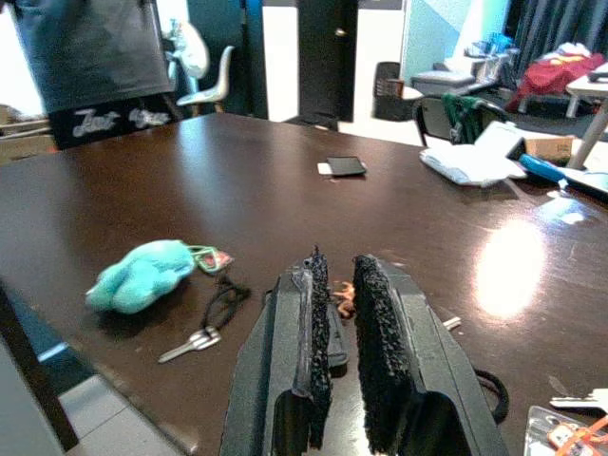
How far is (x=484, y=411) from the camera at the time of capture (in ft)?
0.21

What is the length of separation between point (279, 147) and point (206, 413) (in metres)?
0.61

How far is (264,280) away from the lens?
0.39 meters

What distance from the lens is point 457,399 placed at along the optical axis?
0.07 m

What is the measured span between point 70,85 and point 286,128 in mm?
513

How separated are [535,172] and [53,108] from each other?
1.01 m

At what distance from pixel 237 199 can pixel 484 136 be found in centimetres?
42.7

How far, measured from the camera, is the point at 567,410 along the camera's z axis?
0.798 ft

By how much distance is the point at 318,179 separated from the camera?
0.63 meters

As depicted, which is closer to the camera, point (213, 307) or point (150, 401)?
point (150, 401)

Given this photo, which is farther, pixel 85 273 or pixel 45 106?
pixel 45 106

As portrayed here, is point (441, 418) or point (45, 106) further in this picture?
point (45, 106)

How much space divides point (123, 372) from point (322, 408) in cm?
27.5

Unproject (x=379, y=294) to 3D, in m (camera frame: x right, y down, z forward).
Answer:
(0.017, 0.016, 0.088)

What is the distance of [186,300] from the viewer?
1.194 ft

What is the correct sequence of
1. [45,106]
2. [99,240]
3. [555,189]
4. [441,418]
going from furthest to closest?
[45,106] > [555,189] > [99,240] > [441,418]

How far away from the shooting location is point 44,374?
2.566 feet

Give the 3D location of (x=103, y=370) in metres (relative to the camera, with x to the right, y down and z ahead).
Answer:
(-0.154, 0.113, 0.293)

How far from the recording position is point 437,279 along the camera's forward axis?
0.38m

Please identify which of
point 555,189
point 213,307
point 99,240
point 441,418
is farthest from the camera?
point 555,189

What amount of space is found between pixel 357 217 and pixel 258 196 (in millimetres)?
156

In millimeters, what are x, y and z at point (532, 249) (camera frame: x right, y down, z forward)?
(251, 30, 423)

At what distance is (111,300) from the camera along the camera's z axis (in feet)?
1.10
